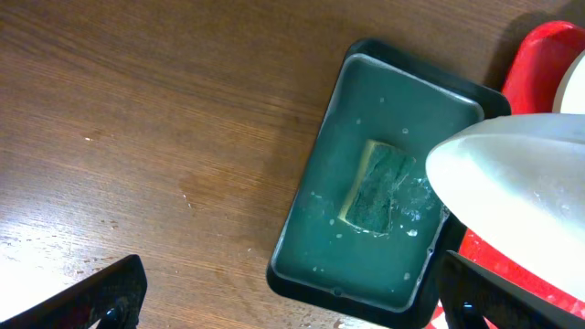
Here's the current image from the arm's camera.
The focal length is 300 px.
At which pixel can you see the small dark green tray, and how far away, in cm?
366,174, 33.1 centimeters
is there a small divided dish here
No
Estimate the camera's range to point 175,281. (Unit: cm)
Approximately 32.5 centimeters
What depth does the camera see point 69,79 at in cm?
Approximately 30.0 centimeters
